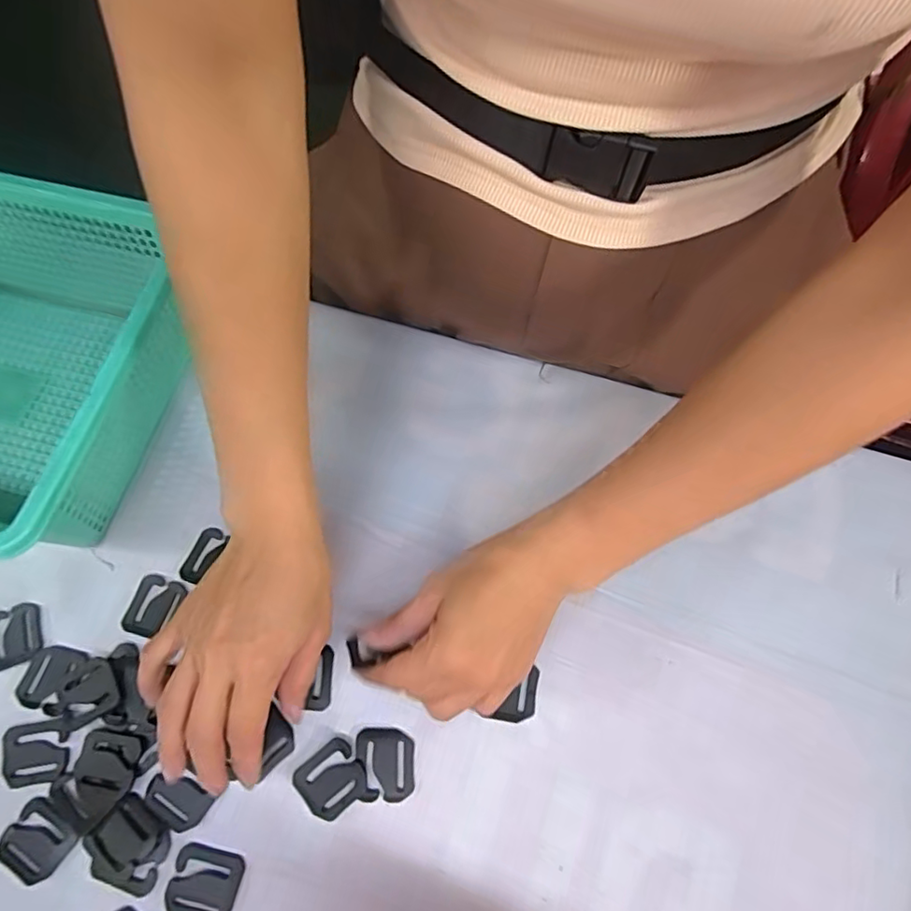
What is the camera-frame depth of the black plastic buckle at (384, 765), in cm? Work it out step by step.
Edge pixels: (387, 727), (388, 803)
Physical span parallel to the image plane ≈ 4.5 cm
Apparent span = √((388 - 387)² + (803 - 727)²) = 76 px
Focal length ≈ 570 px
Depth = focal length × physical span / apparent span = 570 × 4.5 / 76 = 33.8 cm
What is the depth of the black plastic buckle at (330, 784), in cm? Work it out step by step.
Edge pixels: (307, 807), (362, 763)
Physical span parallel to the image plane ≈ 4.1 cm
Apparent span = √((362 - 307)² + (807 - 763)²) = 70 px
Depth = focal length × physical span / apparent span = 570 × 4.1 / 70 = 33.4 cm
